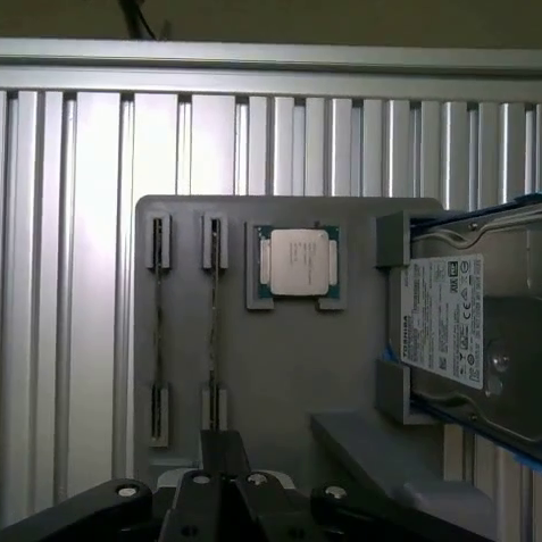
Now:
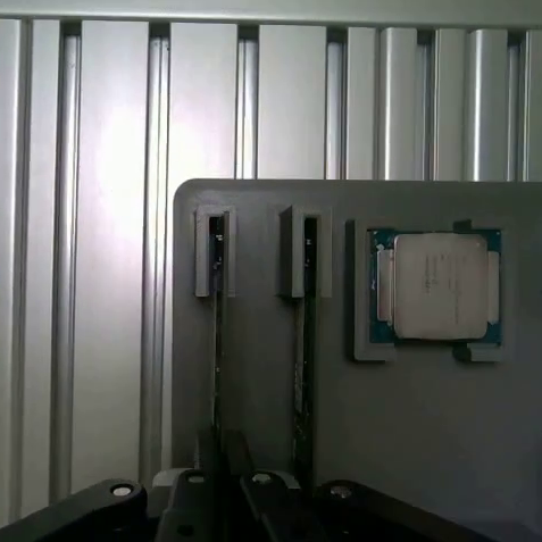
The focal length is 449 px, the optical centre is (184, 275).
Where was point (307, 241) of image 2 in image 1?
[213, 234]
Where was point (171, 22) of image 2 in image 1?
[134, 92]
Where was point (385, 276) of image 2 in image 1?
[265, 255]
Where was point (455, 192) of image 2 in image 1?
[309, 203]
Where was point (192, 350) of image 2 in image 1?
[147, 304]
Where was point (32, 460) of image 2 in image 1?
[45, 376]
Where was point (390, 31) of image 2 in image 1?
[276, 99]
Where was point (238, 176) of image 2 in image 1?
[177, 192]
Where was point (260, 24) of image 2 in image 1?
[192, 94]
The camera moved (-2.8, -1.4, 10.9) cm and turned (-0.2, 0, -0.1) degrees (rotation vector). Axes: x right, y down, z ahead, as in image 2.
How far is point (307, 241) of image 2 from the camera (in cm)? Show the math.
In image 1: (213, 234)
Lens distortion: small
Without the rotation = (213, 234) rotated by (0.2, 0, 0.1) degrees = (213, 232)
Parallax in x = 213 - 307 = -94 px
Pixels from centre = 213 - 184 = 29 px
Depth = (focal length * move right - pixels from centre * move ahead) / parallax = (449 * (-2.8) - 29 * 10.9) / (-94) = (-1257.2 - 316.1) / (-94) = -1573.3 / (-94) = 16.7 cm
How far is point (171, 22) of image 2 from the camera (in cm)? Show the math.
In image 1: (134, 92)
Lens distortion: small
Without the rotation = (134, 92) rotated by (0.2, 0, 0.1) degrees = (134, 90)
Parallax in y = 90 - 22 = 68 px
Pixels from centre = 90 - 275 = -185 px
Depth = (focal length * move down - pixels from centre * move ahead) / parallax = (449 * (-1.4) - (-185) * 10.9) / 68 = (-628.6 - (-2016.5)) / 68 = 1387.9 / 68 = 20.4 cm
